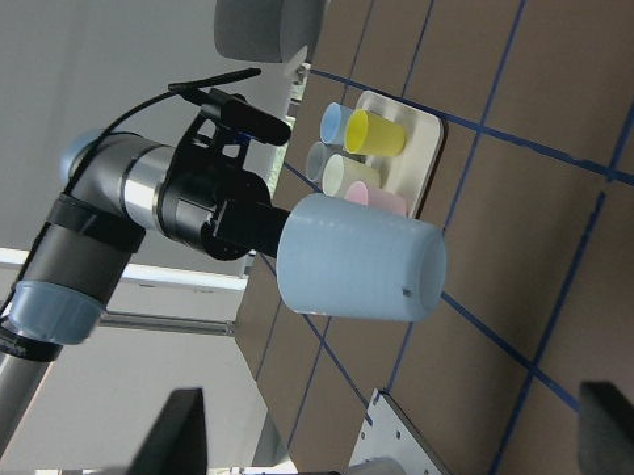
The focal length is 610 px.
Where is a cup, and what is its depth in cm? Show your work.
Position in the image: (361, 256)
Edge pixels: (279, 250), (446, 269)
Size in the image = sqrt((446 - 279)^2 + (269 - 250)^2) = 168 px
Real size: about 10.3 cm
Depth = focal length * real size / size in the image = 610 * 10.3 / 168 = 37.4 cm
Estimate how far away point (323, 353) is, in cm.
115.3
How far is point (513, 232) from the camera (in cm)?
77.0
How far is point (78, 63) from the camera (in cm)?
224.4
